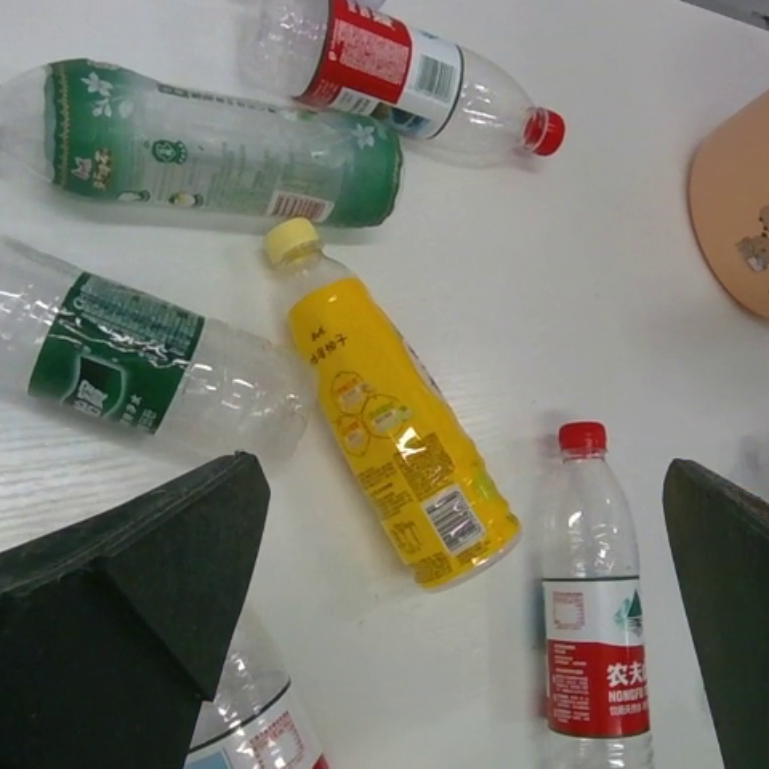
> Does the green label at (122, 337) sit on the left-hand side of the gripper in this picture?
yes
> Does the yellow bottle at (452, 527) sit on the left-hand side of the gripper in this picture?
yes
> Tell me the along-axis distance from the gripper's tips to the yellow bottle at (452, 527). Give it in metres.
0.092 metres
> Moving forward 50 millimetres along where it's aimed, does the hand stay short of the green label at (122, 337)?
yes
